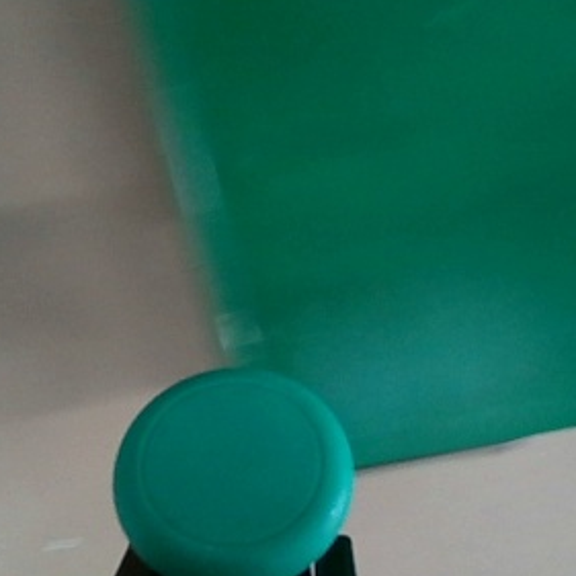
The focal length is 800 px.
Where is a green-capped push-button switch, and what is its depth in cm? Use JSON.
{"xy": [234, 488], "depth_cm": 11.9}
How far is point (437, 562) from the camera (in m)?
0.39
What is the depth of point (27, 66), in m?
0.22
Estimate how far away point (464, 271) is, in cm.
19.2
